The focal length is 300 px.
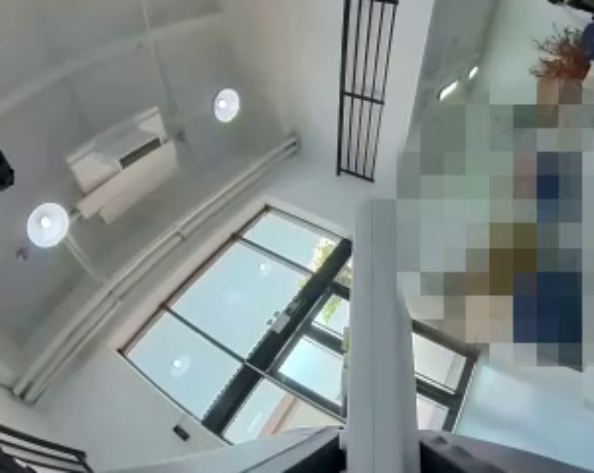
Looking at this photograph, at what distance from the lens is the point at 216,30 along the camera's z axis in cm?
453.5

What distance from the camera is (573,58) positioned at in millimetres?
616

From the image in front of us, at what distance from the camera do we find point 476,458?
59 millimetres

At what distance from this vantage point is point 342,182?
221.51 inches

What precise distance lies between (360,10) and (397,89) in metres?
1.230

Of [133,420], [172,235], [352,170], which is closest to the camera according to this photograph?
[133,420]

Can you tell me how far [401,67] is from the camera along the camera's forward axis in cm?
390.0

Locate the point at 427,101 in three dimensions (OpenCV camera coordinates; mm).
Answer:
(1937, -2217, 4341)

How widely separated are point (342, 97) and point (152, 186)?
3231mm

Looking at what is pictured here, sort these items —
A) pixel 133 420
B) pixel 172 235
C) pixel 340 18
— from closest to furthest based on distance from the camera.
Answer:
pixel 133 420 → pixel 340 18 → pixel 172 235

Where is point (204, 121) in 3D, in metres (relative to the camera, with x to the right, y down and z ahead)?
(-1.586, -1.931, 5.109)

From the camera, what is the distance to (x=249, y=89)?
5.488 meters

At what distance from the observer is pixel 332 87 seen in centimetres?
471.7

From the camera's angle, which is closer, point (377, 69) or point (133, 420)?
point (133, 420)

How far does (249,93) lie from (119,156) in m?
2.753

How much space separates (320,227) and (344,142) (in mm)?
1600

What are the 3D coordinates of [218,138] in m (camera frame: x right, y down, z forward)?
(-1.424, -1.731, 5.459)

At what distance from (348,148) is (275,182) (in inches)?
58.07

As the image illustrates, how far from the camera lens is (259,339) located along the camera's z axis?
392.3 cm

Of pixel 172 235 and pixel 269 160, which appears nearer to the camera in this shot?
pixel 172 235

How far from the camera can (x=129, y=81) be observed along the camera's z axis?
13.083 ft

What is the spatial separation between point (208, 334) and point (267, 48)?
180.42 inches

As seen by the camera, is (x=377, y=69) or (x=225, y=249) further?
(x=225, y=249)
